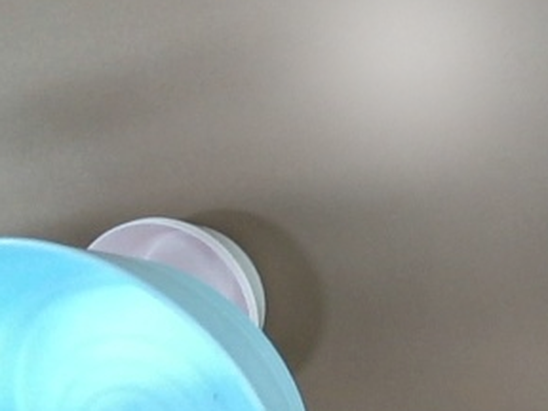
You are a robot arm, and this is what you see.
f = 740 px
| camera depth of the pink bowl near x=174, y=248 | 0.41 meters. |
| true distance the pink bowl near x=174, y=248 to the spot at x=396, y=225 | 0.13 meters. |
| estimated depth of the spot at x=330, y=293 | 0.45 meters. |
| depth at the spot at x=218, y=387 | 0.18 meters. |
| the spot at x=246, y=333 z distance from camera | 0.16 meters. |
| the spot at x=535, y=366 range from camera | 0.41 meters. |
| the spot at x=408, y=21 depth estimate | 0.42 meters. |
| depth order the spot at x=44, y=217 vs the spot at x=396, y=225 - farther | The spot at x=44, y=217. |
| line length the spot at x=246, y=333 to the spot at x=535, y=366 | 0.31 meters. |
